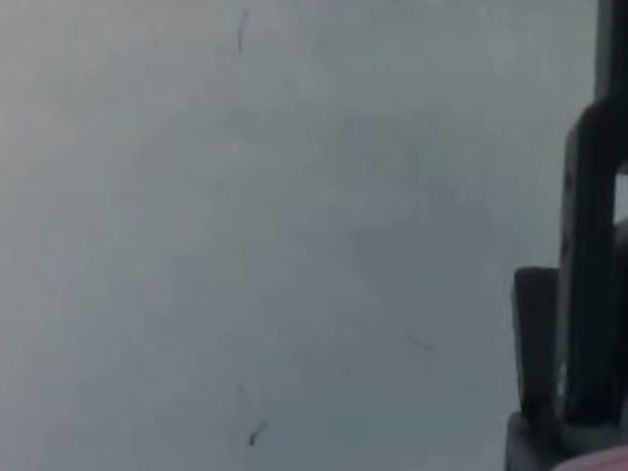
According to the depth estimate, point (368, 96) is 0.364 m from the camera.
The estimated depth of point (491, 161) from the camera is 0.374 m.
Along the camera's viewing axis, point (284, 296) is 0.423 m out.
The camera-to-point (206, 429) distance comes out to 0.473 m.
